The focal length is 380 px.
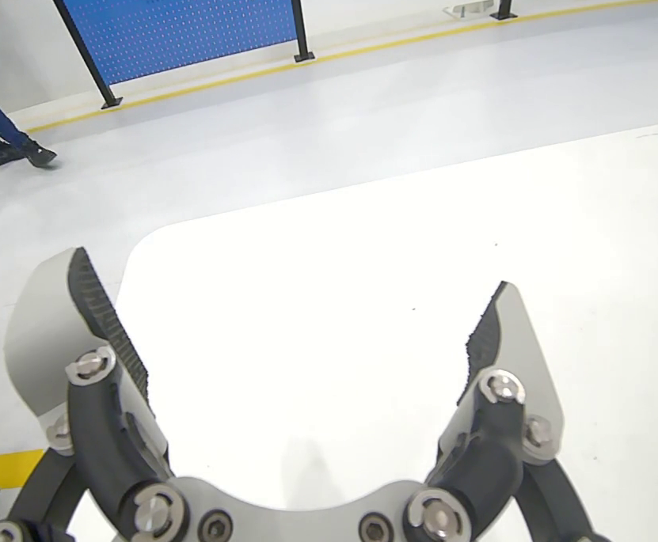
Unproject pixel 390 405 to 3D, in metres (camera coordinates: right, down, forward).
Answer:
(0.044, 0.096, 0.277)

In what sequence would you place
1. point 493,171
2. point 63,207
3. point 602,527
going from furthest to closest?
point 63,207 > point 493,171 > point 602,527

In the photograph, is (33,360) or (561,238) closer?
(33,360)

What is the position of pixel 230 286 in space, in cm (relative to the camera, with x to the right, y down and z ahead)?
(-9.7, 1.6, 36.6)

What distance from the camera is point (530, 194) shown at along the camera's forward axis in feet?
1.342

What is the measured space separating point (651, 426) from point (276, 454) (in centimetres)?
24.6

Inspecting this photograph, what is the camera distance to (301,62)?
268.0 centimetres

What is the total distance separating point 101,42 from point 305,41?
137.1cm

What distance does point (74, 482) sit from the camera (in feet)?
0.257

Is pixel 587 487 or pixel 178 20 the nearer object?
pixel 587 487

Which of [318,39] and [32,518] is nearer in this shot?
[32,518]

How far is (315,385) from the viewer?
29.2 centimetres

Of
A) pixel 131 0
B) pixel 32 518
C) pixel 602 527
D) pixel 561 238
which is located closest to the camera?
pixel 32 518

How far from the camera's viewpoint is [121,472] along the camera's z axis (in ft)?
0.216

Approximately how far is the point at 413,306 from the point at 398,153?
5.107 feet

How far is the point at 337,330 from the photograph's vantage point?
0.322 meters

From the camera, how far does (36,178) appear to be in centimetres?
208.5

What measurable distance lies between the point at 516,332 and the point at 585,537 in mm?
46

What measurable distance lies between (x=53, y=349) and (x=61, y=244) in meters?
1.975

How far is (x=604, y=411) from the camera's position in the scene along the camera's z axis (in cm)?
26.1

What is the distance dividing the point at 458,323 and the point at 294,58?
2839mm

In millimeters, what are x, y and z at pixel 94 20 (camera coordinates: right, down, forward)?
(-1493, -1613, 2202)

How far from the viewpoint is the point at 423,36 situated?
271.5cm
